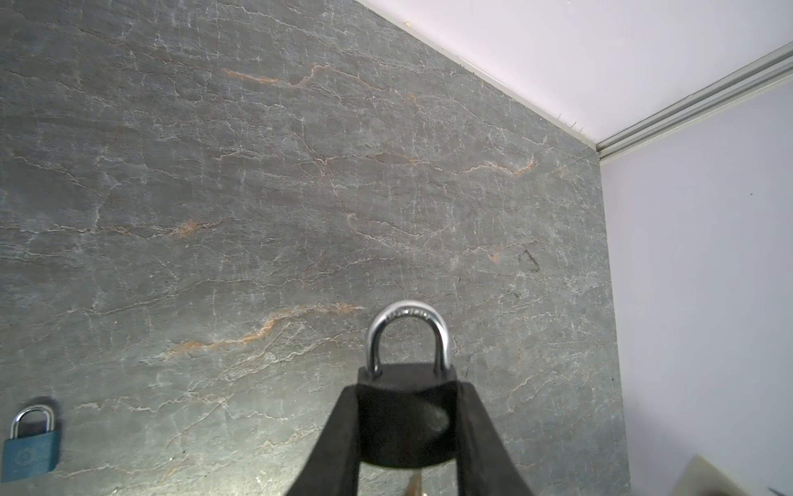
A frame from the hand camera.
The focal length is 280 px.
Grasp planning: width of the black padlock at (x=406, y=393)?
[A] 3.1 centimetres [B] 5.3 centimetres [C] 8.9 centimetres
[A]
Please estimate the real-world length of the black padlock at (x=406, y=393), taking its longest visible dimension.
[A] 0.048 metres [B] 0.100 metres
[A]
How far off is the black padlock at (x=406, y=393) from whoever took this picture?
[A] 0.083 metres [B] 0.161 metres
[A]
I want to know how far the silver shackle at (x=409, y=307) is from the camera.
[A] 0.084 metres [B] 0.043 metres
[A]
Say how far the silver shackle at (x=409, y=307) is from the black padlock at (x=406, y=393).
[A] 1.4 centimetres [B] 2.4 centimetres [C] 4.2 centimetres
[B]
